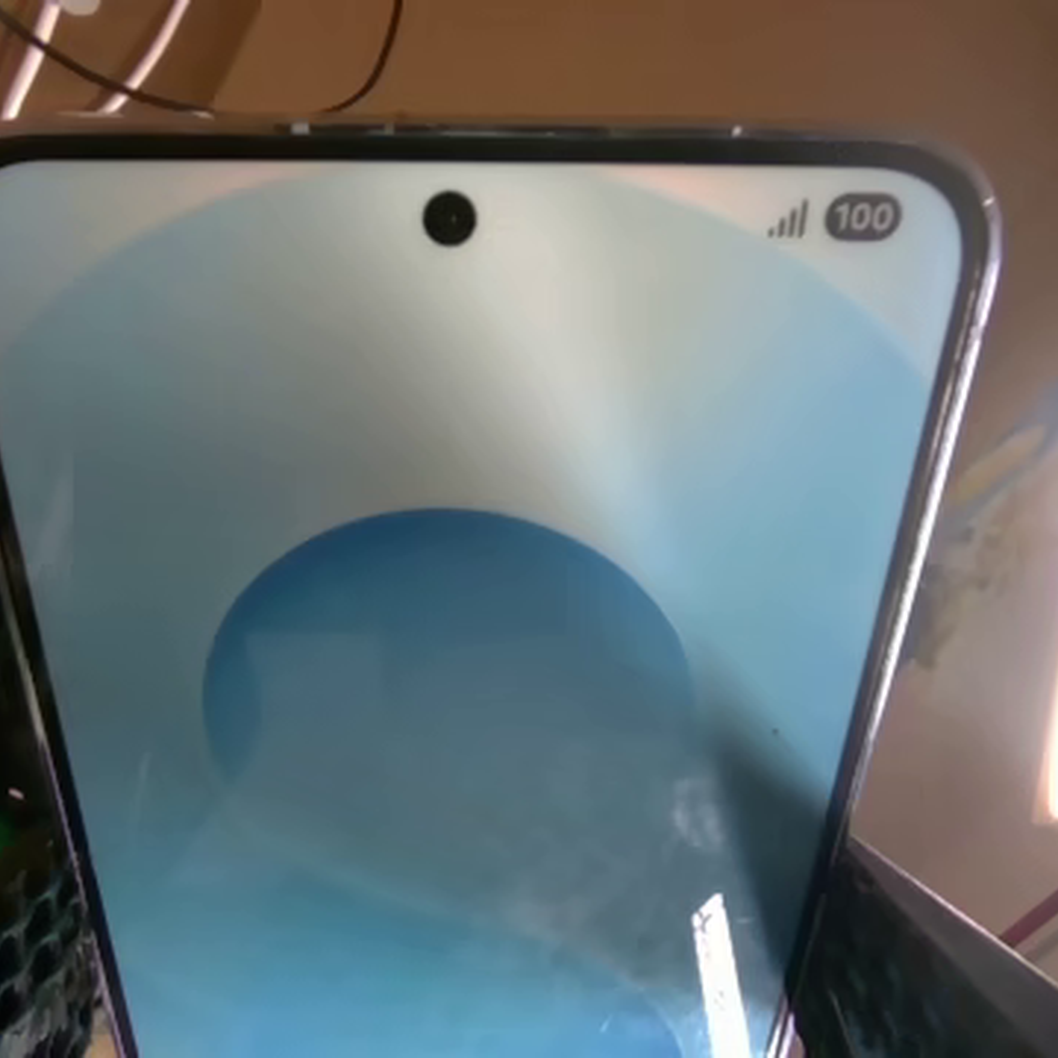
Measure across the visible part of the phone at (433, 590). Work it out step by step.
Real size ≈ 7.1 cm
Opposite edges: (4, 590), (912, 590)
Size in pixels = 912 − 4 = 908 px
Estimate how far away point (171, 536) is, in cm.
7.2
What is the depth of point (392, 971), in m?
0.092
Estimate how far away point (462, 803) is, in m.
0.083
